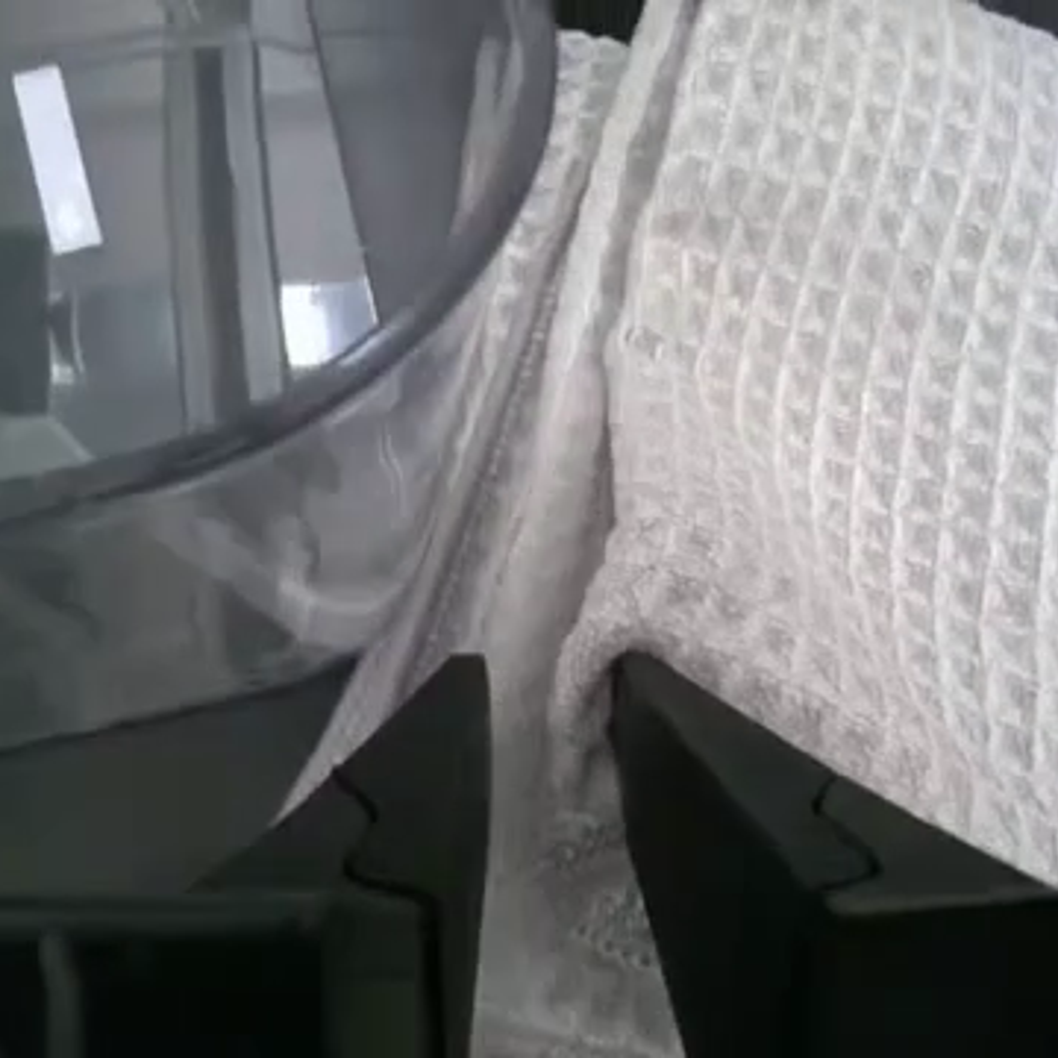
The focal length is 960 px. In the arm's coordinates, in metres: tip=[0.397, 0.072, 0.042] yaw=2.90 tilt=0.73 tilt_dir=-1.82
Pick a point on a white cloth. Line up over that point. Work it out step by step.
White cloth: pixel (809, 495)
Where the gripper would land: (554, 713)
Offset right in the image ≈ 0.039 m
Offset up in the image ≈ 0.034 m
Image right, in the arm's axes = (cos(yaw), sin(yaw)) = (cos(2.90), sin(2.90)) = (-0.971, 0.239)
Image up, in the arm's axes = (-sin(yaw), cos(yaw)) = (-0.239, -0.971)
Move = offset right * image right + offset up * image up = 0.039 * (-0.971, 0.239) + 0.034 * (-0.239, -0.971) = (-0.046, -0.024) m
New position = tip + move = (0.397, 0.072) + (-0.046, -0.024) = (0.351, 0.048) m
Distance to move = sqrt((-0.046)^2 + (-0.024)^2) = 0.052 m
Lined up to begin with (within 0.02 m)? 0.052 >= 0.02, so no
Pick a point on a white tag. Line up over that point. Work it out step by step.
White tag: pixel (54, 145)
Where the gripper would land: (554, 713)
Offset right in the image ≈ -0.092 m
Offset up in the image ≈ 0.118 m
Image right, in the arm's axes = (cos(yaw), sin(yaw)) = (cos(2.90), sin(2.90)) = (-0.971, 0.239)
Image up, in the arm's axes = (-sin(yaw), cos(yaw)) = (-0.239, -0.971)
Move = offset right * image right + offset up * image up = -0.092 * (-0.971, 0.239) + 0.118 * (-0.239, -0.971) = (0.061, -0.137) m
New position = tip + move = (0.397, 0.072) + (0.061, -0.137) = (0.458, -0.065) m
Distance to move = sqrt(0.061^2 + (-0.137)^2) = 0.150 m
Lined up to begin with (within 0.02 m)? 0.150 >= 0.02, so no
